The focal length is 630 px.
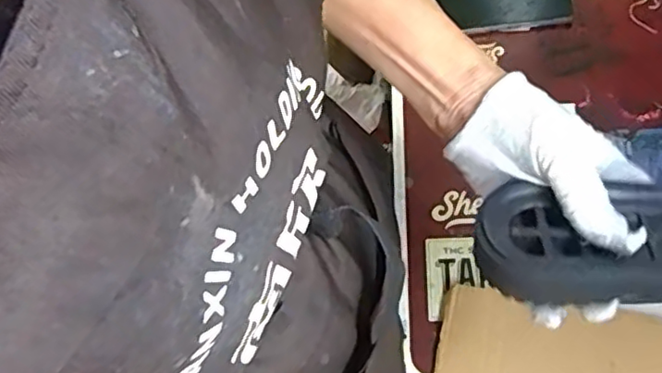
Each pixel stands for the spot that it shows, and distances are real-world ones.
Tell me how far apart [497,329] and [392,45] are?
27.0cm

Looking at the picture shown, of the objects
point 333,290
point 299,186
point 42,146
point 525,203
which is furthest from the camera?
point 333,290

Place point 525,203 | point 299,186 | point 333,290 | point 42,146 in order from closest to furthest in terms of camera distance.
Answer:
point 42,146 → point 299,186 → point 525,203 → point 333,290

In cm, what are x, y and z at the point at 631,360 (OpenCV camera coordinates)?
(24.4, 14.1, 48.6)

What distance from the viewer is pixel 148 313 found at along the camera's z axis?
0.184m

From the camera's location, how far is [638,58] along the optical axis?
590mm

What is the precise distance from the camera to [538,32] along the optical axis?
616 millimetres

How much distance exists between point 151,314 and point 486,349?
381mm

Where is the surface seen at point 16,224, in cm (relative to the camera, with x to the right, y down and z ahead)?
(-7.1, 0.9, 15.2)

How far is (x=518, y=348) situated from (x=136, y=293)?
0.402 metres

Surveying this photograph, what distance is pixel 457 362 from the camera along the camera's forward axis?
0.507 meters

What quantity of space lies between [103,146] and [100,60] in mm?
20

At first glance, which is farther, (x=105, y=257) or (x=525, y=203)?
(x=525, y=203)

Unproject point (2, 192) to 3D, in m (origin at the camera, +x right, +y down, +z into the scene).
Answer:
(-0.072, 0.001, 0.148)

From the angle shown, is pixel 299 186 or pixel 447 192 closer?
pixel 299 186

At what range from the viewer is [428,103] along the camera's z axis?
367 millimetres

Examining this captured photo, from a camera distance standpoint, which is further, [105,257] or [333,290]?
[333,290]

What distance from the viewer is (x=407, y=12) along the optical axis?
358 millimetres

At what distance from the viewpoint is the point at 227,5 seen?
0.218m

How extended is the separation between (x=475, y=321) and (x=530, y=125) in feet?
0.827

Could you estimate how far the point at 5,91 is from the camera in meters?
0.136

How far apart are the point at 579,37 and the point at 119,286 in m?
0.559

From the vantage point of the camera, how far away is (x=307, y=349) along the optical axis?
0.347 m
